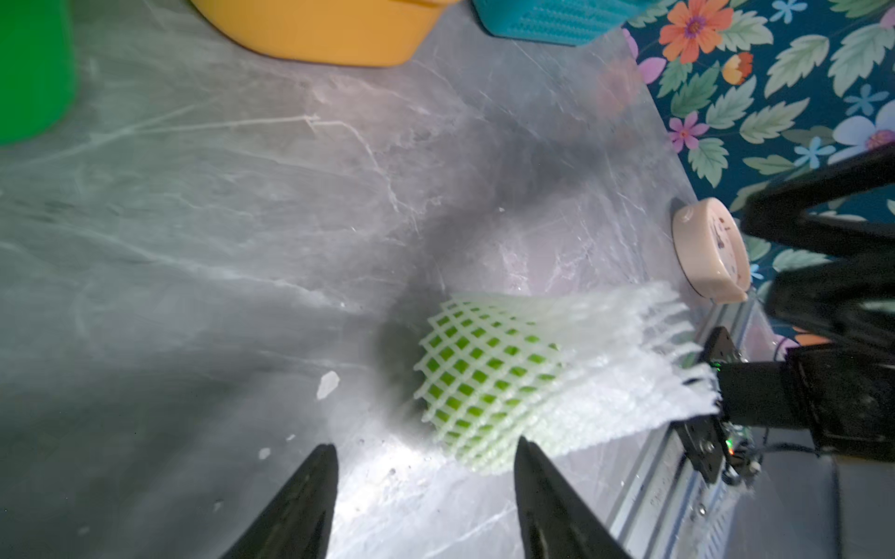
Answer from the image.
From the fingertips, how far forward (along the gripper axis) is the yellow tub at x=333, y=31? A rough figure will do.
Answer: 14 centimetres
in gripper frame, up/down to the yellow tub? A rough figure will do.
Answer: up 12 centimetres
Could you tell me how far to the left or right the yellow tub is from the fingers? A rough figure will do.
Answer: left 5 centimetres
